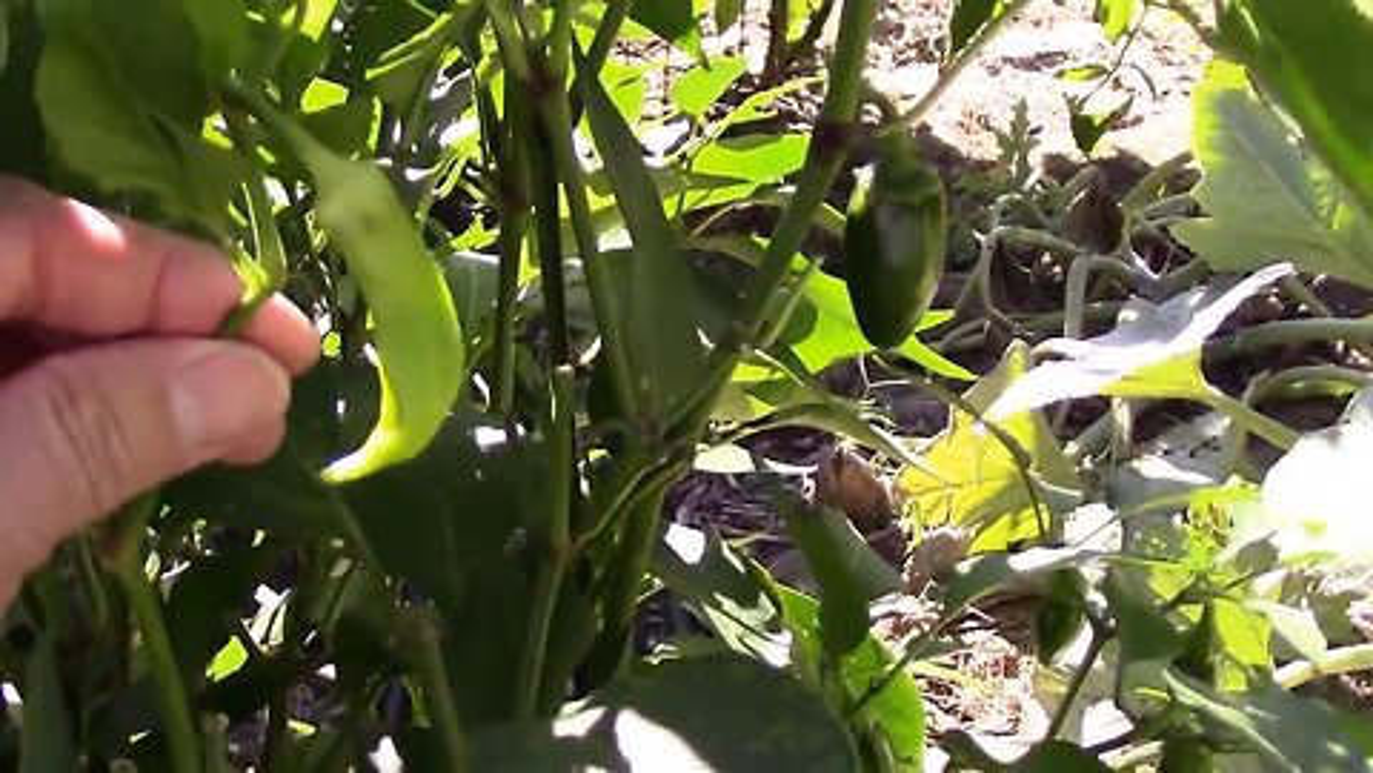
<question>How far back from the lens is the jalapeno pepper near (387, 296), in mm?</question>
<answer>492 mm</answer>
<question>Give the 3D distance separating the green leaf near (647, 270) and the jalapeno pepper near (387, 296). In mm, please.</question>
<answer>106 mm</answer>
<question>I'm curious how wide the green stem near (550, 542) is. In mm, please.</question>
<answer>5 mm</answer>
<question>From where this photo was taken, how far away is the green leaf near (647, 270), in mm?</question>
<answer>591 mm</answer>
